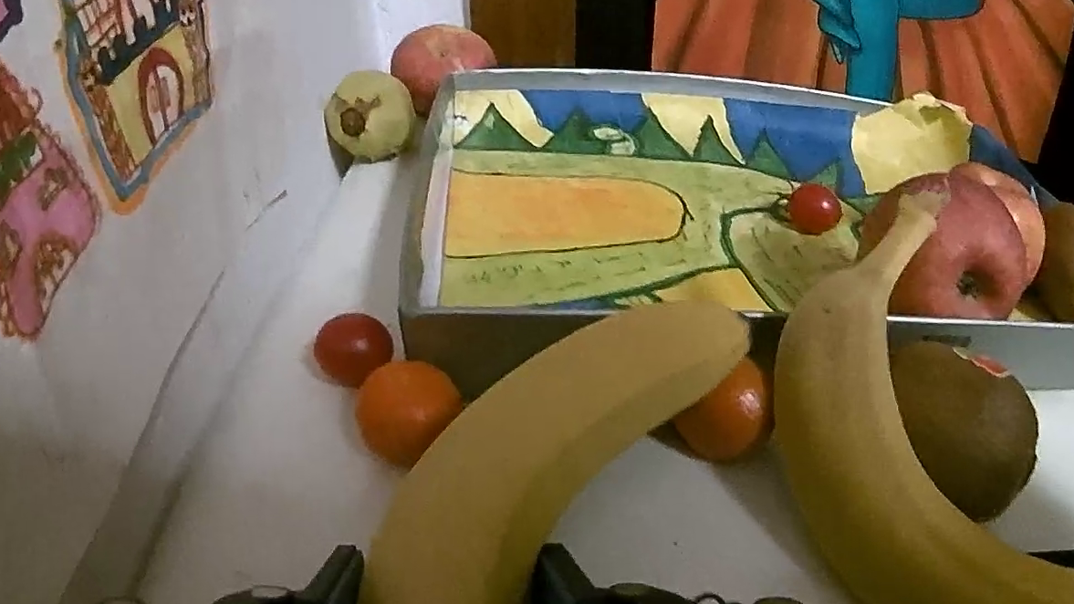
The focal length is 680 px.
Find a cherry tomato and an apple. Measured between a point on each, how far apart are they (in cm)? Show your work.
Cherry tomato: at (353, 342), depth ≈ 21.7 cm
Apple: at (967, 272), depth ≈ 17.9 cm
Gap across the image ≈ 21.1 cm
Depth gap = 21.7 - 17.9 = 3.8 cm
Total distance = √(gap across the image² + depth gap²) = √(21.1² + 3.8²) = 21.4 cm
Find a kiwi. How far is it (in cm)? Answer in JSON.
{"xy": [972, 424], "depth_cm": 15.1}
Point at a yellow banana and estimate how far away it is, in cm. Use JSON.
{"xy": [967, 598], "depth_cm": 12.4}
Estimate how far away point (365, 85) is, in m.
0.34
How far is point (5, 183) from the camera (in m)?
0.11
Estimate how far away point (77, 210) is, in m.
0.14
